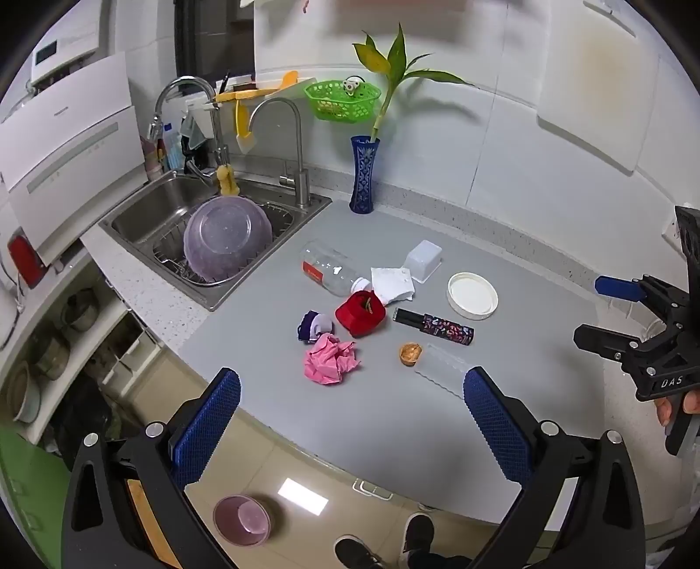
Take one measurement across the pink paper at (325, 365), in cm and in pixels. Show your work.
Real size ~ 6.6 cm
Opposite edges: (313, 380), (346, 342)
Size in the image = sqrt((346 - 313)**2 + (380 - 342)**2) = 50 px
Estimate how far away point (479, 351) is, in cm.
37.8
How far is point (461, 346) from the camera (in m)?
0.383
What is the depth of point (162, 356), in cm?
116.3
